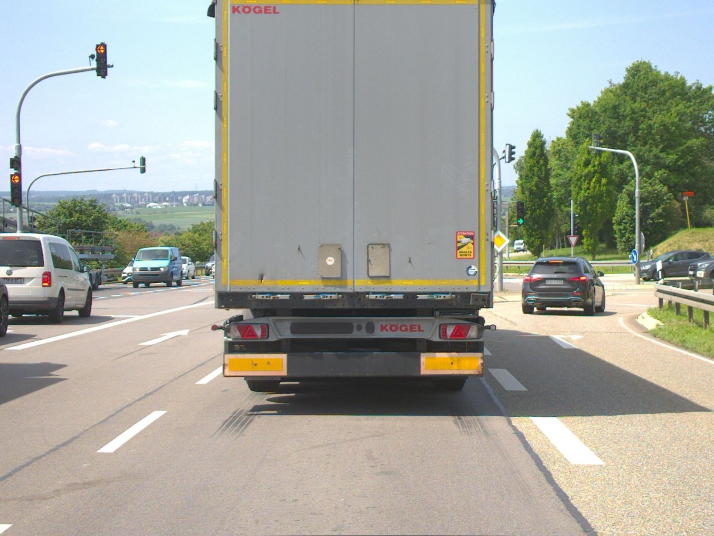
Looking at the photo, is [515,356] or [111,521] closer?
[111,521]

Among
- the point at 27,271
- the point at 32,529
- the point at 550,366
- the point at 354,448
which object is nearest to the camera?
the point at 32,529

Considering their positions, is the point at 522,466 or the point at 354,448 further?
the point at 354,448

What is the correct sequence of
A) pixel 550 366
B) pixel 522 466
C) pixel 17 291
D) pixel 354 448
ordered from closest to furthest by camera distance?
pixel 522 466 < pixel 354 448 < pixel 550 366 < pixel 17 291

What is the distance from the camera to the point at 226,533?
8275 mm

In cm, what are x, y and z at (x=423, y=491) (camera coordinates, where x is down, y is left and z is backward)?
(142, -43, -978)

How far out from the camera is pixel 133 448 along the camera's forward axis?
1179cm

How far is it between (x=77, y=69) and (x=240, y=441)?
94.0 feet

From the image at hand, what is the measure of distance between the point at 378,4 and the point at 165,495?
5740 mm

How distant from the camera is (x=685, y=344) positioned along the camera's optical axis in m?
26.0

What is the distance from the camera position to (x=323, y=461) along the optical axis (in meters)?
11.1

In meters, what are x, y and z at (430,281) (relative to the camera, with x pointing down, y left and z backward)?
(0.12, -0.66, -13.76)

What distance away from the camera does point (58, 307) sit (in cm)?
3099

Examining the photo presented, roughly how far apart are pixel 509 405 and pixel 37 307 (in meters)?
17.4

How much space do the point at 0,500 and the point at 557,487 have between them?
3.58m

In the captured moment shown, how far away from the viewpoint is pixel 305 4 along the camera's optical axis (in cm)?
1367

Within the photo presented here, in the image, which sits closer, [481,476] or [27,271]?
[481,476]

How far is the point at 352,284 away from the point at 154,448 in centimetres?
274

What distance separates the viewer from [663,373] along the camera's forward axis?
19769mm

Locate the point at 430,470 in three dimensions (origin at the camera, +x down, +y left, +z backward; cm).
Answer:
(141, -51, -1074)

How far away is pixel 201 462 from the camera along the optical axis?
11173 mm

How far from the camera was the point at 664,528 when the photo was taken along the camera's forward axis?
8.61 meters

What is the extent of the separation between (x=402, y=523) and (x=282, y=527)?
0.71 meters
